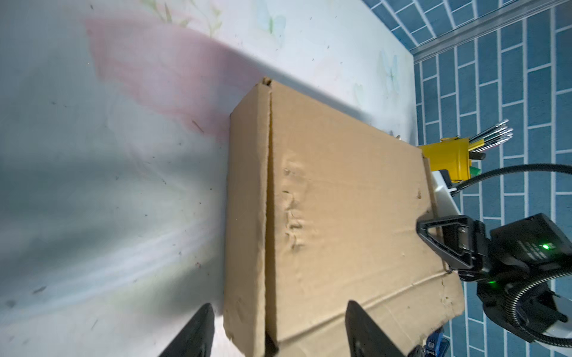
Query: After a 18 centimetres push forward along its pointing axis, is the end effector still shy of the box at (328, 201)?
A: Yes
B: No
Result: B: No
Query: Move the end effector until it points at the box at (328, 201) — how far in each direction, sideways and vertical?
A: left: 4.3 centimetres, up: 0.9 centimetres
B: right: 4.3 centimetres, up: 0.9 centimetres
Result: B: right: 4.3 centimetres, up: 0.9 centimetres
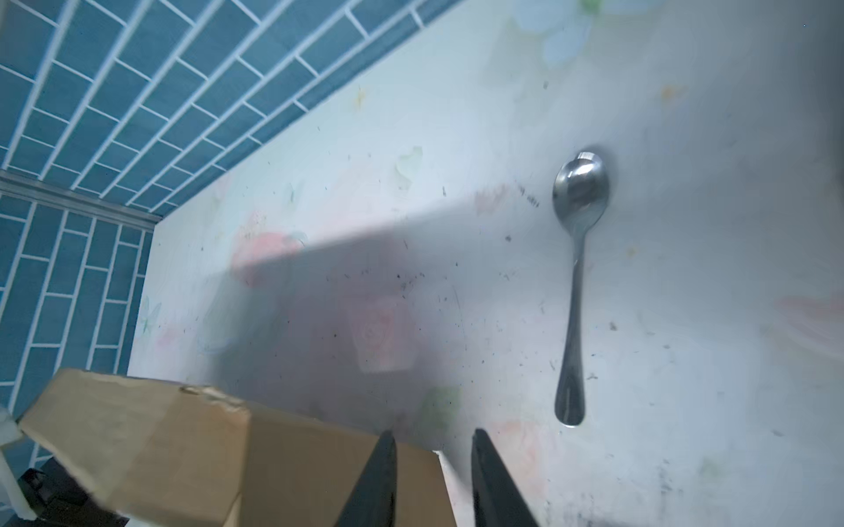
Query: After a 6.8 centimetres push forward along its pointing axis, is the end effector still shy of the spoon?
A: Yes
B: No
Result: A: Yes
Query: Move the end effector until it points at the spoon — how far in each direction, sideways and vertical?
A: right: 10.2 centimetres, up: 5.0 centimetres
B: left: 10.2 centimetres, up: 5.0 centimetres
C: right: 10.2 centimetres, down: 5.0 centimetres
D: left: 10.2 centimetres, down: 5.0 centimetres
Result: A: right: 10.2 centimetres, up: 5.0 centimetres
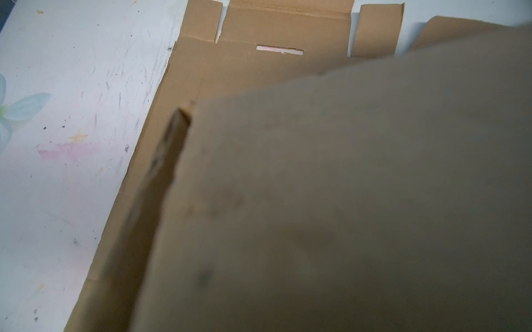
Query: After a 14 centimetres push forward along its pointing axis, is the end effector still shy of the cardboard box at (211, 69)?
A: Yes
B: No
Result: A: Yes
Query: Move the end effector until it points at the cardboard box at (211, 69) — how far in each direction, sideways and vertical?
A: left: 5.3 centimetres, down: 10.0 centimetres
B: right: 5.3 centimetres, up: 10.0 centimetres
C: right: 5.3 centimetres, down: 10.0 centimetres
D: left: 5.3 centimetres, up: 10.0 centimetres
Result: D: left: 5.3 centimetres, up: 10.0 centimetres
